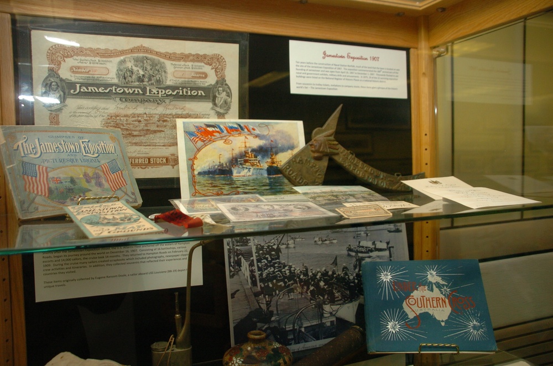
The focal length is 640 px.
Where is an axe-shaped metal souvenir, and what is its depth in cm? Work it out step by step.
Location: (328, 147)
Opposite edges: (293, 154), (423, 177)
Span in the image = sqrt((423 - 293)^2 + (177 - 154)^2) = 132 px
True span ≈ 21.6 cm
Depth = focal length * true span / span in the image = 640 * 21.6 / 132 = 104.7 cm
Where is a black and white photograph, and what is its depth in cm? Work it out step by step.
Location: (303, 282)
Opposite edges: (230, 308), (406, 244)
Span in the image = sqrt((406 - 230)^2 + (308 - 244)^2) = 187 px
True span ≈ 30.7 cm
Depth = focal length * true span / span in the image = 640 * 30.7 / 187 = 105.1 cm
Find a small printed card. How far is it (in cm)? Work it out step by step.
Location: (271, 210)
Opposite edges: (222, 212), (335, 214)
Span in the image = sqrt((335 - 222)^2 + (214 - 212)^2) = 113 px
True span ≈ 15.9 cm
Depth = focal length * true span / span in the image = 640 * 15.9 / 113 = 90.1 cm
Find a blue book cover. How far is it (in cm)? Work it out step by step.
Location: (427, 307)
Opposite edges: (365, 298), (490, 318)
Span in the image = sqrt((490 - 365)^2 + (318 - 298)^2) = 127 px
True span ≈ 19.4 cm
Depth = focal length * true span / span in the image = 640 * 19.4 / 127 = 97.8 cm
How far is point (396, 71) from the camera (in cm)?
112.0
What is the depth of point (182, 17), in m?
0.981
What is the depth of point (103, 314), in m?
0.953
